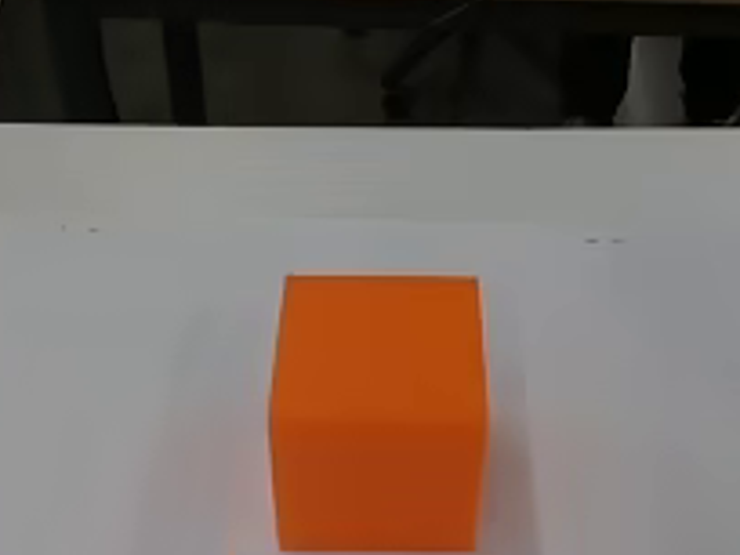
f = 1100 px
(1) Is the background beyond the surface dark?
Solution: Yes, the area beyond the surface's far edge is mostly dark.
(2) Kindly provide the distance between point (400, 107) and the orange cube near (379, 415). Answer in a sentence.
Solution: The 3D distance between point (400, 107) and the orange cube near (379, 415) comes to 2190 mm.
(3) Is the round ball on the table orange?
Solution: The orange object on the table is a cube-like block, not a round ball.
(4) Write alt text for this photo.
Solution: An orange block sits on a plain white surface with a dark, blurry background behind it.
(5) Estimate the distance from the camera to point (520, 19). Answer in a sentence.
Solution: The camera depth at point (520, 19) is 1209 mm.
